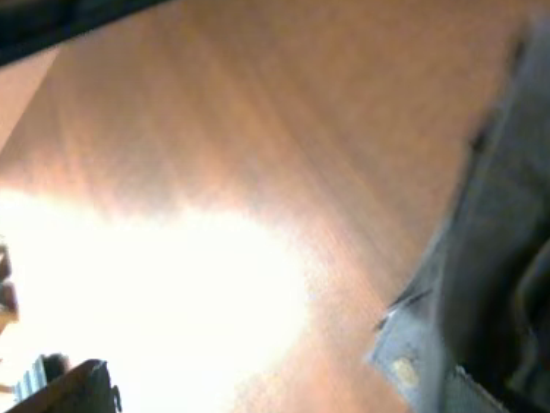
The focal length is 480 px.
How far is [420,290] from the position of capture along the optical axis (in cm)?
24.9

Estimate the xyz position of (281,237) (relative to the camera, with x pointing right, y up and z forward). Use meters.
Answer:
(0.005, -0.021, 0.316)

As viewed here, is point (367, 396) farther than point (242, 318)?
No

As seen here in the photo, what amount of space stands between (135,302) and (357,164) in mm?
229

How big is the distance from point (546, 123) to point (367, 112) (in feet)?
0.33

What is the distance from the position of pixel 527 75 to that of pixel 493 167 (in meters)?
0.05

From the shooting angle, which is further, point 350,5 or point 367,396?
point 350,5

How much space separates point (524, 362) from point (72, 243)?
1.392ft

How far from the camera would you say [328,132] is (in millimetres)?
308

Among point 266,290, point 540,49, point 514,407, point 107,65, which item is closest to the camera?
point 514,407

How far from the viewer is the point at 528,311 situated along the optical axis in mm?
216

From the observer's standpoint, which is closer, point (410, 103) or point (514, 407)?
point (514, 407)

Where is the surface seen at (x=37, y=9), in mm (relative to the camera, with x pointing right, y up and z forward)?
(-42, 34, 83)

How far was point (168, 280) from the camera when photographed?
1.246 feet

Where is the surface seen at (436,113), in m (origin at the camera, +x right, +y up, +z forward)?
(0.090, 0.052, 0.264)

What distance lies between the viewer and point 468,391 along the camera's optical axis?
3.25 inches

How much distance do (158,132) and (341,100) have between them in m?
0.19

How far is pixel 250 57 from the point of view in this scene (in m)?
0.37

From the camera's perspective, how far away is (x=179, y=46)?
436mm

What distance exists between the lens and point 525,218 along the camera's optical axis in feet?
0.74

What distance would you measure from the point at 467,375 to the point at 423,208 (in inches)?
7.14

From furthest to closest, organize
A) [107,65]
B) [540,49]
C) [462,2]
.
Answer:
[107,65]
[462,2]
[540,49]

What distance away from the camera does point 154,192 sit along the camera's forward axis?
1.358 feet
